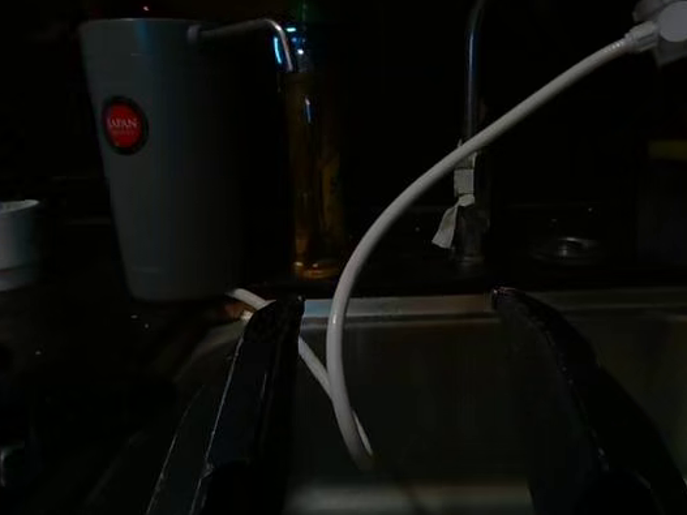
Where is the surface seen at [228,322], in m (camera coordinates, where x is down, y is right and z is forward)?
(0.060, -0.107, 0.507)

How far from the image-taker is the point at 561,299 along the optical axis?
0.499 metres

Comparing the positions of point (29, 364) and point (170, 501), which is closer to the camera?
point (170, 501)

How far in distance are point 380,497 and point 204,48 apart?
44.3cm

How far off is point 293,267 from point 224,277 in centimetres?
8.1

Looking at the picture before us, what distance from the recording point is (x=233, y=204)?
49.5cm

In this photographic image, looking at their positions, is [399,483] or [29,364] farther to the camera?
[399,483]

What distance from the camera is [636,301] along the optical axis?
49.2cm

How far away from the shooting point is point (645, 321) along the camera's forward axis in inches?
18.79

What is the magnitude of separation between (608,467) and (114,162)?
46.6cm

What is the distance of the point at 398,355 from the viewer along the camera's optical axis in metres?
0.504

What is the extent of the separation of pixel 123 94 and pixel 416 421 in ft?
1.294

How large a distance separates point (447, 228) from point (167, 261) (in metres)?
0.264

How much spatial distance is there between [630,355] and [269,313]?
484 millimetres

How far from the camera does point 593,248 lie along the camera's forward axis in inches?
21.35

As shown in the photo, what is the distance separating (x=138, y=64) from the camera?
42.4cm

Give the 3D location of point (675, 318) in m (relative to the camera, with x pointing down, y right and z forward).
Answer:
(0.056, 0.302, 0.475)

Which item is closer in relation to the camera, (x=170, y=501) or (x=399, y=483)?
(x=170, y=501)

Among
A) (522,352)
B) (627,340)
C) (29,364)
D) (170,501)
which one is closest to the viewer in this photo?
(170,501)

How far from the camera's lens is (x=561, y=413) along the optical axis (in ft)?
0.245

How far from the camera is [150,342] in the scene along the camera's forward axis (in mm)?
419

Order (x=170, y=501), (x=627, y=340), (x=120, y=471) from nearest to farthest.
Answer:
(x=170, y=501) < (x=120, y=471) < (x=627, y=340)

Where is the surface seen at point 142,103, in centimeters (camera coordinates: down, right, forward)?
(-12.6, -16.3, 43.1)
